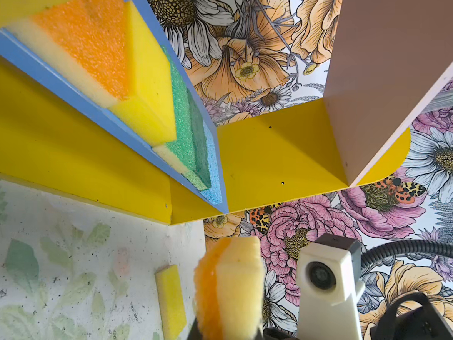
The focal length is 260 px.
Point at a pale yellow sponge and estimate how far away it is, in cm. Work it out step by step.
Pixel: (241, 291)
Opposite edges: (198, 325), (260, 325)
Size in pixels = 260 - 198 = 62 px
Physical size ≈ 1.8 cm
Depth = focal length × physical size / size in pixels = 260 × 1.8 / 62 = 7.5 cm
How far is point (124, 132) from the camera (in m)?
0.208
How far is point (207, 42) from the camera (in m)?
0.614
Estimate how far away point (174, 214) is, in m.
0.598
